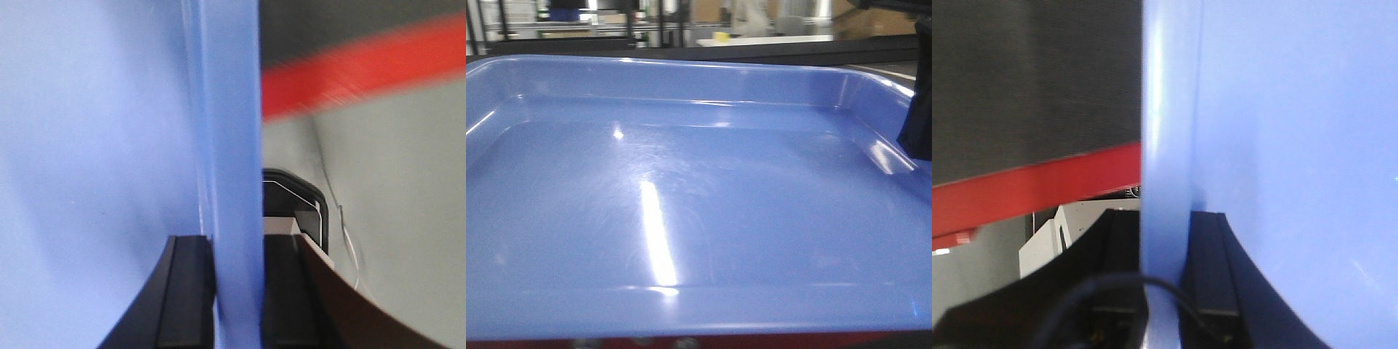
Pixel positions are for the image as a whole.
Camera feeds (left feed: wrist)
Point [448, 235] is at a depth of 93 centimetres.
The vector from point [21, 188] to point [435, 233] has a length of 98 centimetres.
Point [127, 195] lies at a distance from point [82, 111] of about 5 centimetres.
